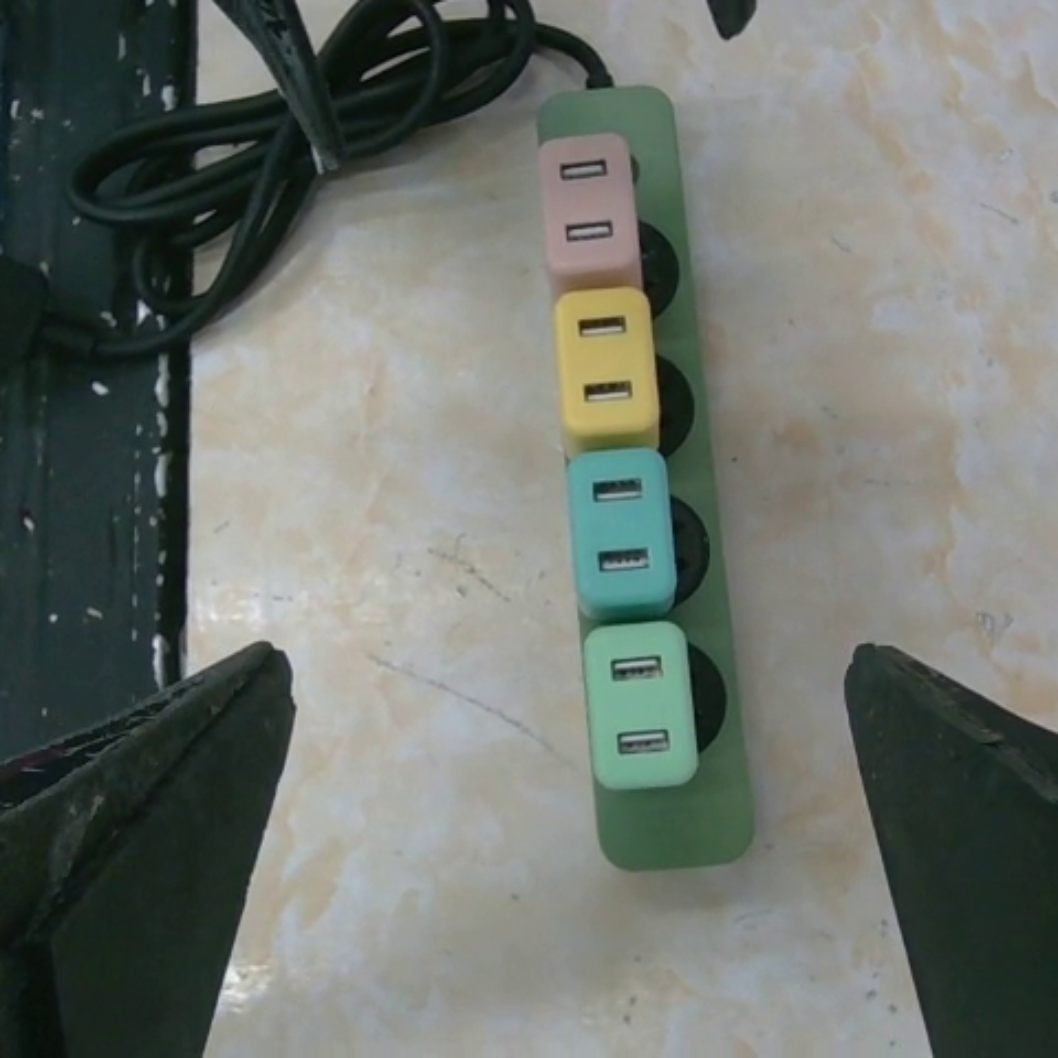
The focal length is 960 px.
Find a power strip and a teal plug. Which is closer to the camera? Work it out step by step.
Power strip: pixel (673, 810), depth ~ 27.7 cm
Teal plug: pixel (616, 479), depth ~ 24.3 cm
Compare the depths: 24.3 < 27.7
Answer: teal plug
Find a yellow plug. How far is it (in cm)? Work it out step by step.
Pixel: (602, 318)
Opposite edges: (600, 288), (614, 449)
Size in the image = sqrt((614 - 600)**2 + (449 - 288)**2) = 162 px
Physical size ~ 4.3 cm
Distance = focal length * physical size / size in the image = 960 * 4.3 / 162 = 25.5 cm
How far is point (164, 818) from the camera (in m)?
0.104
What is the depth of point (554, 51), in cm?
34.9
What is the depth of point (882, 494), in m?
0.319
